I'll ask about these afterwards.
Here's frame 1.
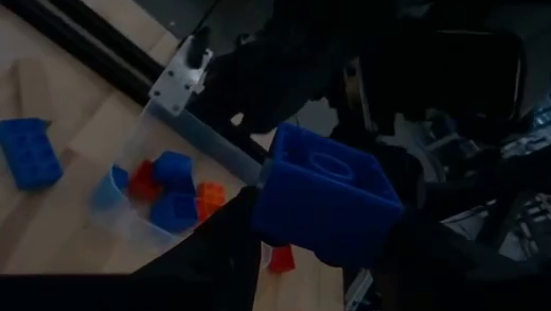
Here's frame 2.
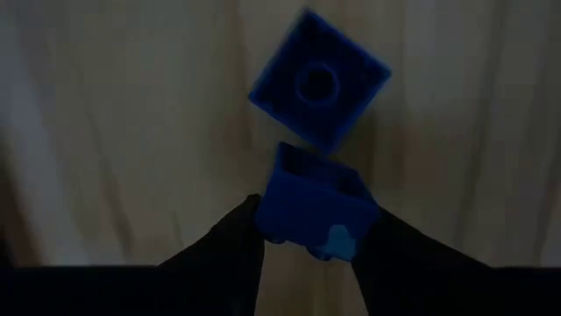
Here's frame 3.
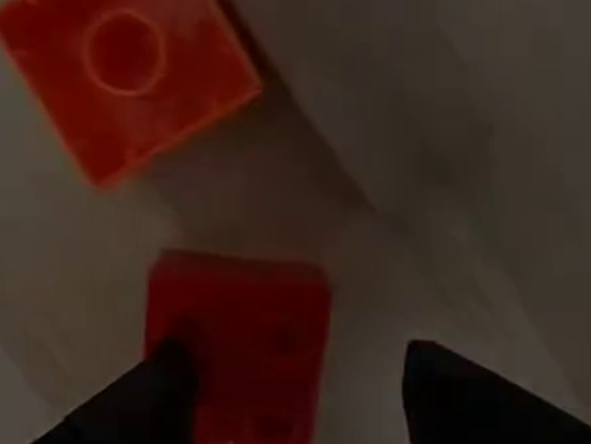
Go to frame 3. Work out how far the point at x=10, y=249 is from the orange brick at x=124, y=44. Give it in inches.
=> 2.1 inches
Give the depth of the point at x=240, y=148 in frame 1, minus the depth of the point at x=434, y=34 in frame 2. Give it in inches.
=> 16.4 inches
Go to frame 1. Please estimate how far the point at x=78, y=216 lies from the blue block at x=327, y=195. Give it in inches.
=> 13.2 inches
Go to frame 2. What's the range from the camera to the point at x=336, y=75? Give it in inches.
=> 3.3 inches
